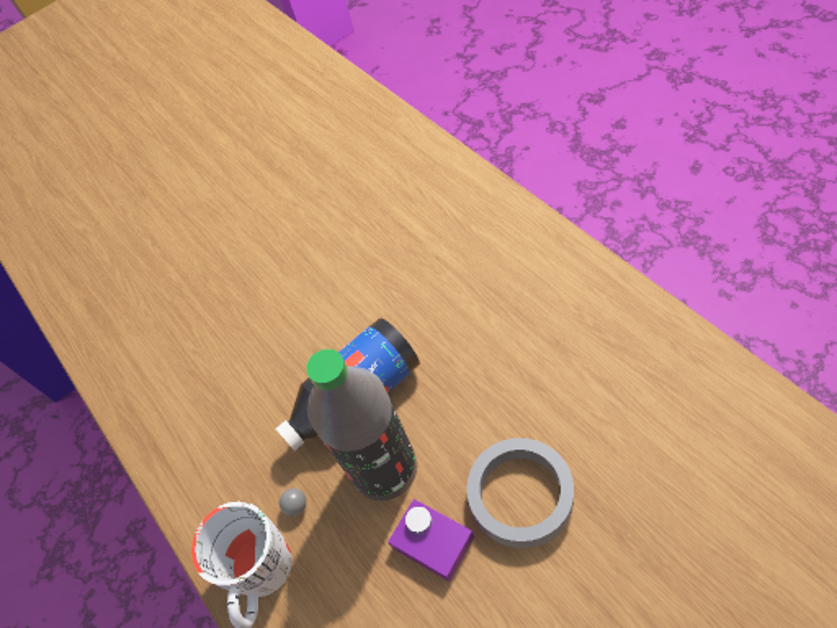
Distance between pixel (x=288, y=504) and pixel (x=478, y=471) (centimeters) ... 18.9 cm
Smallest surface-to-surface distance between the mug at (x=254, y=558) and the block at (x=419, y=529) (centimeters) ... 9.7 cm
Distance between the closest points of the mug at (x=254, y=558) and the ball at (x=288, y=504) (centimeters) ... 1.8 cm
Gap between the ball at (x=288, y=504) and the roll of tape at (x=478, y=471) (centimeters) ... 16.3 cm
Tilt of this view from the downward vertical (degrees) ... 34°
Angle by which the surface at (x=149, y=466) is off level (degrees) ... 0°
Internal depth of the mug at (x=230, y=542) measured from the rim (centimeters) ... 7.5 cm
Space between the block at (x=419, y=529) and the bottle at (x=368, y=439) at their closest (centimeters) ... 1.9 cm
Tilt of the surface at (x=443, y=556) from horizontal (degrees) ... 1°
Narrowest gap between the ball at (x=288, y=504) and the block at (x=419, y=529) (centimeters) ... 9.6 cm
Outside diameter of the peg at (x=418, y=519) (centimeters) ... 2.4 cm
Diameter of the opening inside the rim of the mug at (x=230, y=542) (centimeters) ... 6.6 cm
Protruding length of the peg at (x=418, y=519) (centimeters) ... 1.1 cm
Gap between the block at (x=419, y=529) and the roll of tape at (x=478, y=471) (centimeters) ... 1.0 cm
